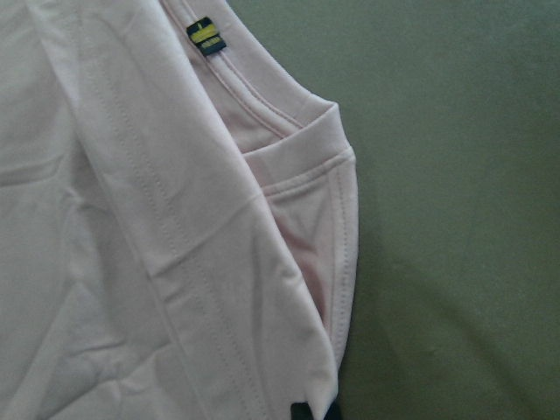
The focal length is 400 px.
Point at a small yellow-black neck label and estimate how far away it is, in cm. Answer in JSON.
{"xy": [206, 36], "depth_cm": 17.9}
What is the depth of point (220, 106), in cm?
17.6
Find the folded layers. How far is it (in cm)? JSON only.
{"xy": [289, 332], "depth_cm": 15.9}
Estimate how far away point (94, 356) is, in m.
0.16
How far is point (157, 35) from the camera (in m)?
0.17
